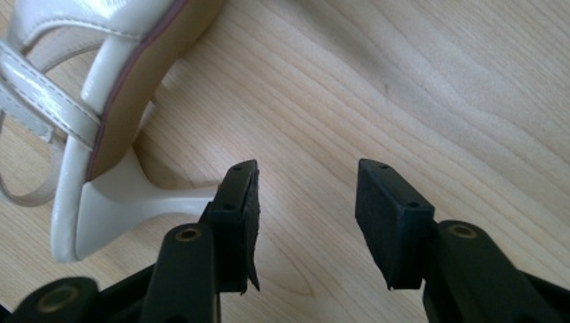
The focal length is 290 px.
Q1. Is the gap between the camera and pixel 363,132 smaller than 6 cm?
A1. no

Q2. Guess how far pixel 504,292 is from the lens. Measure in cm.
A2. 5.0 cm.

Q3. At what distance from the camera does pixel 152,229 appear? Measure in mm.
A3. Around 152 mm.

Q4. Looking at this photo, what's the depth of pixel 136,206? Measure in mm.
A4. Depth: 122 mm.

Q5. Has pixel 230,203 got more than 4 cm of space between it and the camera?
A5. yes

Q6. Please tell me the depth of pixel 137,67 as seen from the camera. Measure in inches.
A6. Roughly 3.7 in.

